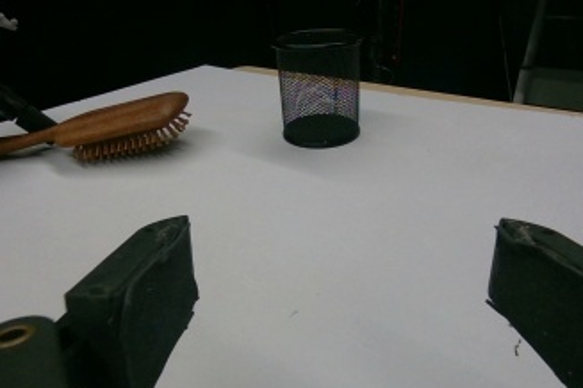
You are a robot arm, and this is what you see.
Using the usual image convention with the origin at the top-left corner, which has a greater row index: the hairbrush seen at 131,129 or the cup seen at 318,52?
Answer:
the hairbrush
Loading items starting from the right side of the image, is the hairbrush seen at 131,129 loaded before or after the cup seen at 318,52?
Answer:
after
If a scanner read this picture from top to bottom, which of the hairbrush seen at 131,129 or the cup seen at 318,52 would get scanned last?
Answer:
the hairbrush
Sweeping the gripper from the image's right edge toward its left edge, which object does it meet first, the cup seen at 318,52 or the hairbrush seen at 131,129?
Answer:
the cup
